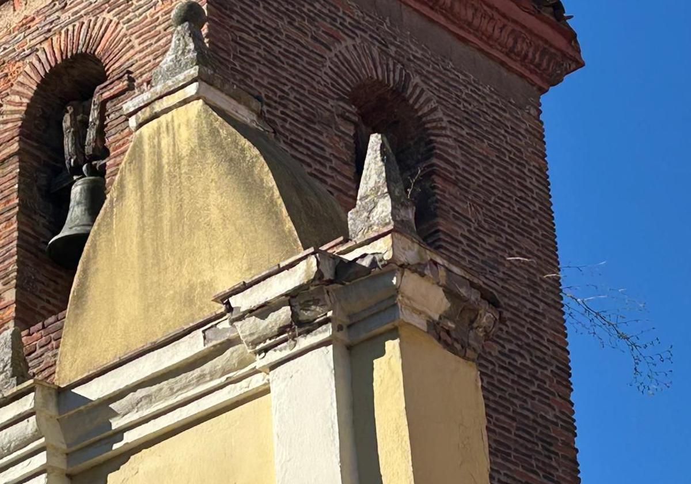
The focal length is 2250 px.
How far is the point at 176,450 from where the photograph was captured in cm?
957

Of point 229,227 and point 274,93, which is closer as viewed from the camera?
point 229,227

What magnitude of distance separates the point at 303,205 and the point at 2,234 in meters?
4.71

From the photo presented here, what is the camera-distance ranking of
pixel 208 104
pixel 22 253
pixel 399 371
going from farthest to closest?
pixel 22 253, pixel 208 104, pixel 399 371

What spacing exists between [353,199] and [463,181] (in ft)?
4.73

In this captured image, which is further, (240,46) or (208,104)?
(240,46)

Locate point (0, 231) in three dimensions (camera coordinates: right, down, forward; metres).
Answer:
(-2.20, -0.06, 14.32)

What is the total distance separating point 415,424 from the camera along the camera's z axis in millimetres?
8859

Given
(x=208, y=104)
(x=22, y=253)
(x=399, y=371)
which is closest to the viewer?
(x=399, y=371)

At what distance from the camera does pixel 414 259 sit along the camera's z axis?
9211 millimetres

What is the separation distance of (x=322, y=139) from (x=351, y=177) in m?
0.31

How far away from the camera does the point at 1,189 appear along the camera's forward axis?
47.7 feet

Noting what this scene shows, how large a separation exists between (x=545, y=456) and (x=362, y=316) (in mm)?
5921

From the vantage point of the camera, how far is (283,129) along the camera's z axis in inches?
555

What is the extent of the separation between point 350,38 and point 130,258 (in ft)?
16.8

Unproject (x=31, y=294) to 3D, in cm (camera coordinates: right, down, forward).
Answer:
(-195, 32, 1395)

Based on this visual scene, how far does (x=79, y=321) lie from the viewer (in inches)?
407

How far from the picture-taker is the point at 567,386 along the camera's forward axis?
50.6 ft

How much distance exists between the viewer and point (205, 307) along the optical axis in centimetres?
985

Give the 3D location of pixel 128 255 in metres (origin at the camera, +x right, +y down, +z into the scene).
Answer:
(-1.00, 0.06, 10.34)

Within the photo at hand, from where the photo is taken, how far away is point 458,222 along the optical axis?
1523cm

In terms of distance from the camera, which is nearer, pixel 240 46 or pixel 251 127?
pixel 251 127

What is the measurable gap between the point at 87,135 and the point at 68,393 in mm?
4827
